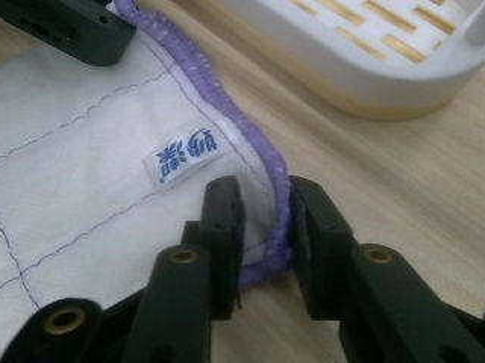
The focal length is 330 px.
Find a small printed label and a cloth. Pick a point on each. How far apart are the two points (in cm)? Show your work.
Small printed label: at (184, 155), depth ~ 9.6 cm
Cloth: at (49, 215), depth ~ 10.1 cm
Gap across the image ~ 4.6 cm
Depth gap = 10.1 - 9.6 = 0.5 cm
Total distance = sqrt(gap across the image**2 + depth gap**2) = sqrt(4.6**2 + 0.5**2) = 4.6 cm
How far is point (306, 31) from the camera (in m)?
0.11
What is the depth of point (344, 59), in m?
0.10
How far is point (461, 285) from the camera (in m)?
0.10
